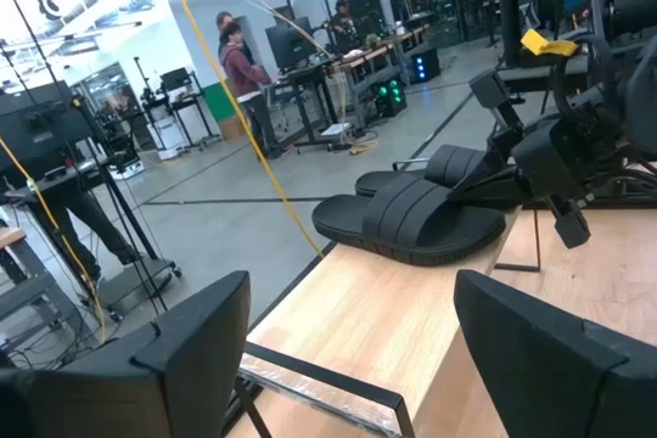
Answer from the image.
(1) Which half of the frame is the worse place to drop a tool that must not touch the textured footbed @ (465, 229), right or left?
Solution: right
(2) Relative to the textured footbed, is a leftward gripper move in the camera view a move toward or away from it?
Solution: away from
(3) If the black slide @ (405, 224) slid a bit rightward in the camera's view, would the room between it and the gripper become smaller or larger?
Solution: larger
